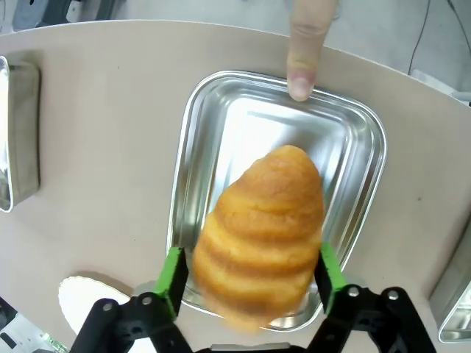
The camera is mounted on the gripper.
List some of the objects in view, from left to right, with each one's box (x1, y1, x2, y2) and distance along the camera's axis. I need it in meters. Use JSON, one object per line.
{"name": "silver metal tray", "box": [0, 57, 40, 213], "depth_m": 0.200}
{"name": "white oval object", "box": [58, 277, 156, 353], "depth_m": 0.311}
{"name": "silver metal tray", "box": [167, 71, 386, 331], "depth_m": 0.208}

